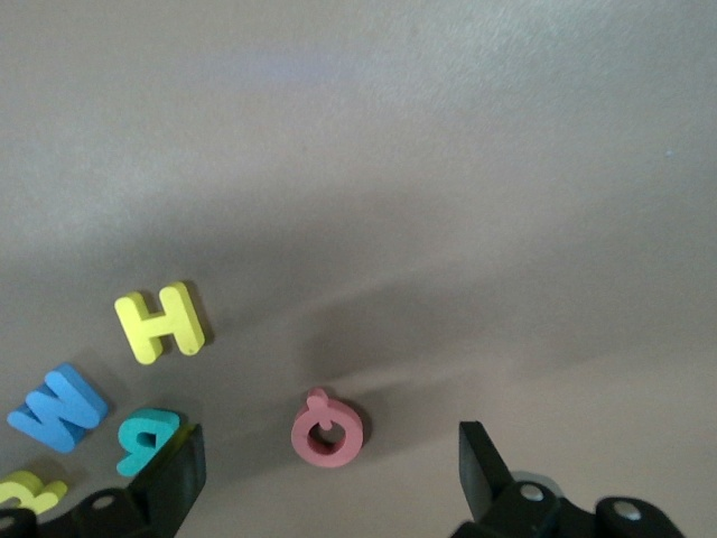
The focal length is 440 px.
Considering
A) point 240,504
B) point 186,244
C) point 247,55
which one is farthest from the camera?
point 240,504

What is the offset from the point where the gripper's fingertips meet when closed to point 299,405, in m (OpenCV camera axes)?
(-0.018, 0.003, 0.037)

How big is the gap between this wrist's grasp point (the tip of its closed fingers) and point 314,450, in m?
0.045

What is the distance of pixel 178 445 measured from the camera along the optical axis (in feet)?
0.430

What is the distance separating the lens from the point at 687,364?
19.1 centimetres

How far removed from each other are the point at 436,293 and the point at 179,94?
12.9cm

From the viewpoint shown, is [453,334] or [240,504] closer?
[453,334]

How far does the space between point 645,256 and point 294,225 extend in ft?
0.480

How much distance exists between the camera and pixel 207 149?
0.170m

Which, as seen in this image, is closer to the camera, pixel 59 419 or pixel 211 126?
pixel 211 126

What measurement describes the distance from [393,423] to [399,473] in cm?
2.9

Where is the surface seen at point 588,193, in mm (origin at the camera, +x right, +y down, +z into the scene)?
(91, -31, 172)

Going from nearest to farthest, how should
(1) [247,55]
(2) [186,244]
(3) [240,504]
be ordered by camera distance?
(1) [247,55], (2) [186,244], (3) [240,504]

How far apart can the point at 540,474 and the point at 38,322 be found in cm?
24.4

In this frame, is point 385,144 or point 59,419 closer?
point 385,144

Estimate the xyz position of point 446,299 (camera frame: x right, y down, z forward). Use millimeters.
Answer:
(37, 12, 185)

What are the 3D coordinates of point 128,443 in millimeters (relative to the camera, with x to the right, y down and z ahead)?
(-108, 80, 200)

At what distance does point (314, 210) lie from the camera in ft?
0.577

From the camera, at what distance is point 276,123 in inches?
6.57

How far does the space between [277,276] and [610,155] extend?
5.58 inches

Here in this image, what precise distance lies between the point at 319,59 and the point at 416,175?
0.184 feet

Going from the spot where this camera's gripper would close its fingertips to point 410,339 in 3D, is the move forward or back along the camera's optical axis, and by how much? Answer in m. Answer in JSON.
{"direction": "forward", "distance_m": 0.027}

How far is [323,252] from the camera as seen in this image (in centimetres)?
18.1

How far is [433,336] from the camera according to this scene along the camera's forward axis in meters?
0.190

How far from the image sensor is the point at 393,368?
7.66 inches

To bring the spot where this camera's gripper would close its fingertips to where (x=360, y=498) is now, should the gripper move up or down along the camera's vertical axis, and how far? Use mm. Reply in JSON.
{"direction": "down", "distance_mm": 54}

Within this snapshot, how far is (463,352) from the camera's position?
0.192 m
